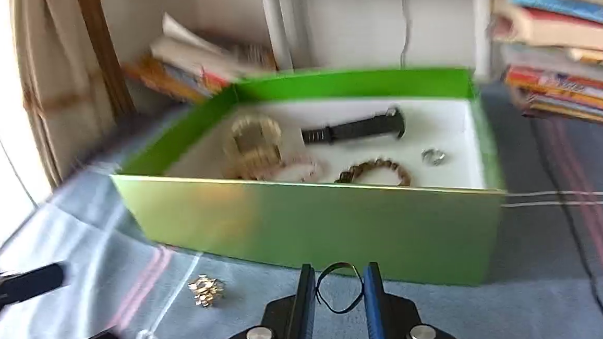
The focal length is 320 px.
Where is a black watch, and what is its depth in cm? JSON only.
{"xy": [357, 130], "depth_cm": 31.9}
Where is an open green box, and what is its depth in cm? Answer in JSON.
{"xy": [315, 218], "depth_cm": 17.4}
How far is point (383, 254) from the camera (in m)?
0.179
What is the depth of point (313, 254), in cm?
19.6
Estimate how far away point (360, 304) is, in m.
0.184
